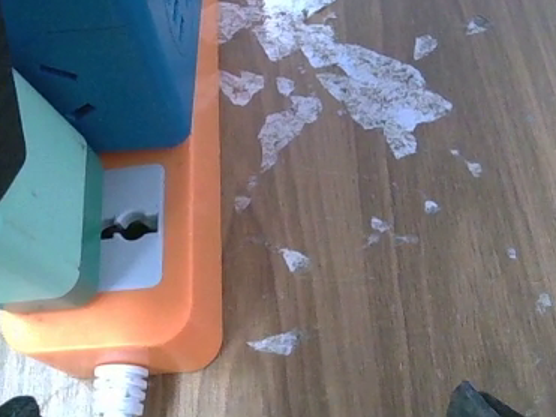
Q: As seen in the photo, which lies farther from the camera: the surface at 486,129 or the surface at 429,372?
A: surface at 486,129
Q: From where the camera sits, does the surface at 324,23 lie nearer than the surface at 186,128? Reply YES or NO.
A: NO.
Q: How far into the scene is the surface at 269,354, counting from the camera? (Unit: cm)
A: 15.8
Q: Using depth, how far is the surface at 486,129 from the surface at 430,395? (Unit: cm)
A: 8.1
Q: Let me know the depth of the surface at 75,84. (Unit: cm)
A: 12.6
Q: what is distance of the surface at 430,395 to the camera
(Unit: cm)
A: 14.9
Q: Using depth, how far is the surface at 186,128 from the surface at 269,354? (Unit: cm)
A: 6.4
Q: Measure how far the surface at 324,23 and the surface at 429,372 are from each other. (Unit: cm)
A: 12.1
